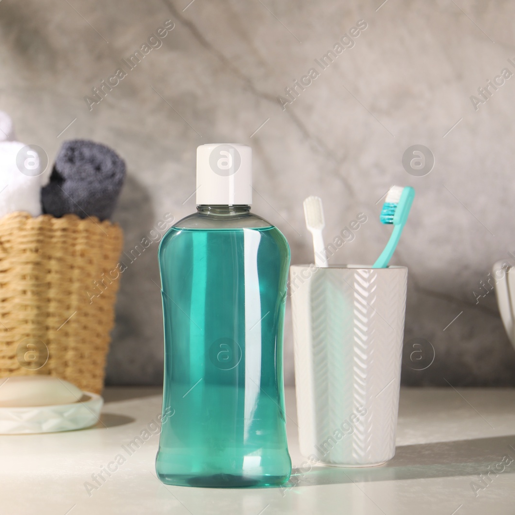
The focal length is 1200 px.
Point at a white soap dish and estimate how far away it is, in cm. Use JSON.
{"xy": [24, 416], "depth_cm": 81.4}
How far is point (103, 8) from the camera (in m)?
0.985
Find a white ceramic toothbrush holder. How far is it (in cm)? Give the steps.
Location: (348, 360)
Edges: (347, 466), (350, 265)
Apparent size = sqrt((350 - 347)^2 + (466 - 265)^2) = 201 px
Physical size ≈ 12.2 cm
Depth = focal length * physical size / apparent size = 1200 * 12.2 / 201 = 72.8 cm
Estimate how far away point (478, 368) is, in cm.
97.4
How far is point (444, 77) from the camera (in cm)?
97.1
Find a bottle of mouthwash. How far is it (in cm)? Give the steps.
Location: (223, 334)
Edges: (223, 144), (223, 487)
Apparent size = 487 - 144 = 343 px
Physical size ≈ 19.7 cm
Depth = focal length * physical size / apparent size = 1200 * 19.7 / 343 = 68.9 cm
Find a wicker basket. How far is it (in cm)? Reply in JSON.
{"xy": [24, 297], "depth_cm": 87.0}
